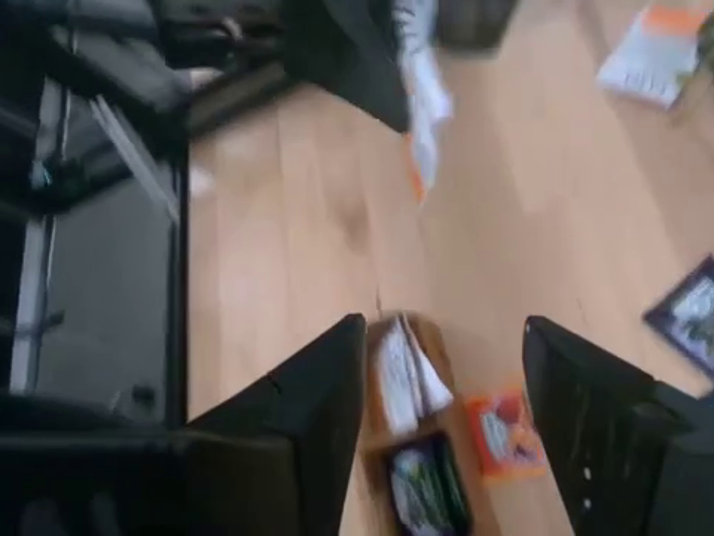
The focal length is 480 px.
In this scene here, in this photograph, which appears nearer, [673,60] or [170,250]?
[673,60]

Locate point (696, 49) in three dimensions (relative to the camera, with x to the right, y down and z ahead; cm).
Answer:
(26.2, -16.9, 34.5)

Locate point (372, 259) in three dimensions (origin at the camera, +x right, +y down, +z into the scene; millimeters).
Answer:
(16, -8, 450)

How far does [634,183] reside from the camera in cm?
35.0

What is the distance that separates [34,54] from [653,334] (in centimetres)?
60.0

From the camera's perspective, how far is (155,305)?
1.895ft

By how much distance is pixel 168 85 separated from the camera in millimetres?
616

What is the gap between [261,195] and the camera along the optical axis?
0.549 meters

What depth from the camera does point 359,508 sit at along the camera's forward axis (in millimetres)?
388

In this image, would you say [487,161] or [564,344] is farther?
[487,161]

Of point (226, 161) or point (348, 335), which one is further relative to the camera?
point (226, 161)

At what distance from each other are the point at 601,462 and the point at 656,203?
1.100ft

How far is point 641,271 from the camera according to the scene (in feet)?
1.084

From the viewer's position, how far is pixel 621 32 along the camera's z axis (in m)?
0.388

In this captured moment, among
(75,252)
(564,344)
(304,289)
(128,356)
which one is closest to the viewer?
(564,344)

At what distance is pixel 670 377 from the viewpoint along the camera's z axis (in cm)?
30.4

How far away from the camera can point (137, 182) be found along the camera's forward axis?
2.173ft

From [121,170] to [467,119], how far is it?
1.576 feet

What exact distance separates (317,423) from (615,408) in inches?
1.66

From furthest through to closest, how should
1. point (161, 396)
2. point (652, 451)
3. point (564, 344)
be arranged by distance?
point (161, 396) → point (564, 344) → point (652, 451)

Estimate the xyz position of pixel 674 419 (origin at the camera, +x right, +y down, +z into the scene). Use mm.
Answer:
(42, 20, 59)

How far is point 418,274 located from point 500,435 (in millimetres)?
149

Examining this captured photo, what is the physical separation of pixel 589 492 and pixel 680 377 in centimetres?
29.1
